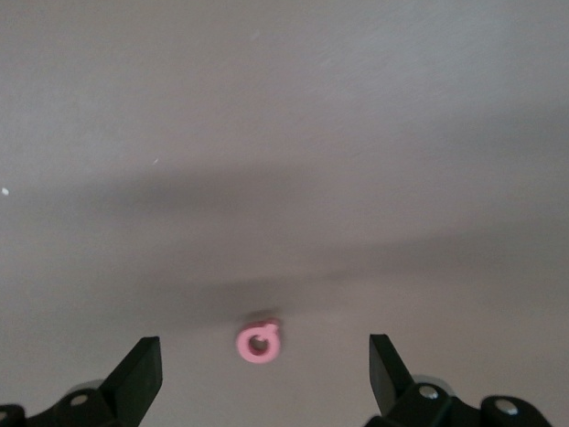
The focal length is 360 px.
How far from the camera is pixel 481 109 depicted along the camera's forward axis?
241 millimetres

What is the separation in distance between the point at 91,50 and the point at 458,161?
0.866 feet

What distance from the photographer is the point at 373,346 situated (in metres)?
0.14

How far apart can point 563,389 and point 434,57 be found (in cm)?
29.1

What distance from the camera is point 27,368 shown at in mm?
298

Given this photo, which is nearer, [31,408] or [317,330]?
[317,330]

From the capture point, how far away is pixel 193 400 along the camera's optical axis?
0.30 meters

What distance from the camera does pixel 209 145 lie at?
0.25m

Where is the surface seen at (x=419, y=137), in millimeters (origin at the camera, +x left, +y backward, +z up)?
(-95, -246, 53)

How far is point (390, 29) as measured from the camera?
23.0 cm

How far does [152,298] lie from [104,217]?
7.3 cm

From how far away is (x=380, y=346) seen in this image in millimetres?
133

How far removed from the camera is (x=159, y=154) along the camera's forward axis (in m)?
0.25

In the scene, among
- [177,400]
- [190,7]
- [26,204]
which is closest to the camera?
[190,7]

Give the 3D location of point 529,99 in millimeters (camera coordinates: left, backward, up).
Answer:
(-168, -239, 79)

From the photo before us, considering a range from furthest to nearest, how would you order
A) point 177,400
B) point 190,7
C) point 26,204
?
point 177,400
point 26,204
point 190,7

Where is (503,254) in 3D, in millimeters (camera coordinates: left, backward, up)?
(-167, -266, -31)

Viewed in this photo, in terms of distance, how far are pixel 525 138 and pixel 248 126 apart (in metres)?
0.20

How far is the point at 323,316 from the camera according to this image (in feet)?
0.92

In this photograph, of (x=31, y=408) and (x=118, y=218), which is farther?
(x=31, y=408)

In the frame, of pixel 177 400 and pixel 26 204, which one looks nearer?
pixel 26 204

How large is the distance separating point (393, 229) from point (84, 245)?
235 mm

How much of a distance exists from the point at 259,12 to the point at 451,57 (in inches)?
5.15
